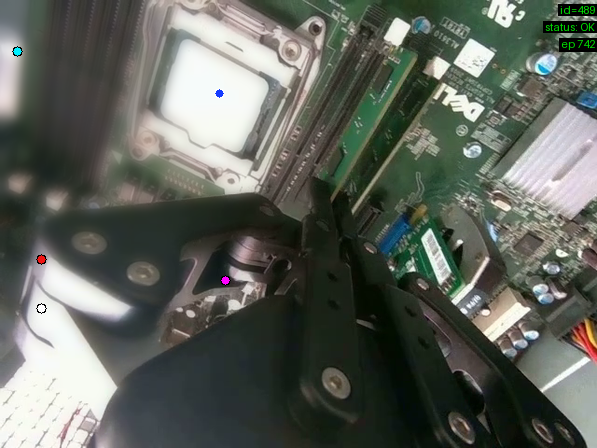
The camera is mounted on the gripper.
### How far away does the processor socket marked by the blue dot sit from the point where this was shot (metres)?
0.170m

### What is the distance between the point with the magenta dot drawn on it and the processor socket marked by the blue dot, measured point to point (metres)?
0.099m

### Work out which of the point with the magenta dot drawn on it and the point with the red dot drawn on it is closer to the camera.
the point with the red dot drawn on it

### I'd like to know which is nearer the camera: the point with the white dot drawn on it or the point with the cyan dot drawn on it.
the point with the white dot drawn on it

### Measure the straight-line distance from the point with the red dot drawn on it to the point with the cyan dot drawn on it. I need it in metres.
0.159m

